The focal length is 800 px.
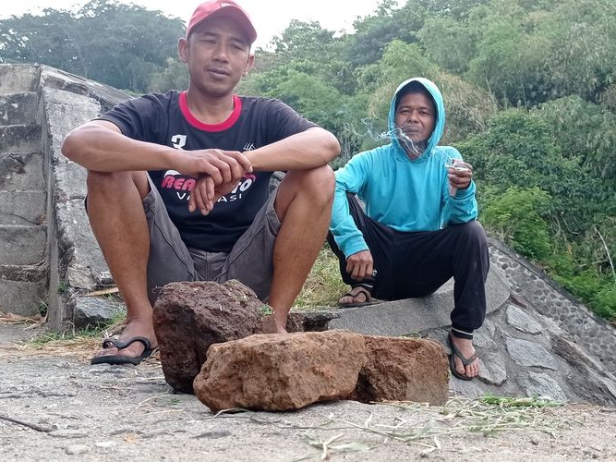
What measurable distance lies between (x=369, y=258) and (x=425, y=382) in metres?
1.42

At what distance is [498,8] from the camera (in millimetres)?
13590

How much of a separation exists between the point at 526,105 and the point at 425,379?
9.31 metres

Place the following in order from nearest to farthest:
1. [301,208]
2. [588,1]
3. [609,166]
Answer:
[301,208] < [609,166] < [588,1]

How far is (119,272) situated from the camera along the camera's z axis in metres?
3.12

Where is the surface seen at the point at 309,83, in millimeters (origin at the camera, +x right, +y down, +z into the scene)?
(35, -2846, 15541)

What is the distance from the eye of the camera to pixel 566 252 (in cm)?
862

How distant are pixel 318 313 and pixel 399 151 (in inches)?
38.6

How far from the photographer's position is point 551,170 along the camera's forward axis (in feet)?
30.8

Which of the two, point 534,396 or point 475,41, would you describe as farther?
point 475,41

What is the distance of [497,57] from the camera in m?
11.5

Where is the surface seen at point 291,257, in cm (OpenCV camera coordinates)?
(-7, 10, 318)

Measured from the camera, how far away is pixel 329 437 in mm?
1827

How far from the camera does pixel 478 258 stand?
12.4ft

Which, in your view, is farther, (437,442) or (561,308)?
(561,308)

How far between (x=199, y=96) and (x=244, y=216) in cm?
54

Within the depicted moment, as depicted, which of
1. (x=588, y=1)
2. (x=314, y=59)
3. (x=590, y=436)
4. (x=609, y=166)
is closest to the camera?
(x=590, y=436)

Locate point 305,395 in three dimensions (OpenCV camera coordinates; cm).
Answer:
(-1, 43, 209)

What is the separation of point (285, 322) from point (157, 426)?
1240 millimetres

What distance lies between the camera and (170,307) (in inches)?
99.0

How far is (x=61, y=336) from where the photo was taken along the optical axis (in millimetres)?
4027

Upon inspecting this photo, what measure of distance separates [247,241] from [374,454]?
1650 mm
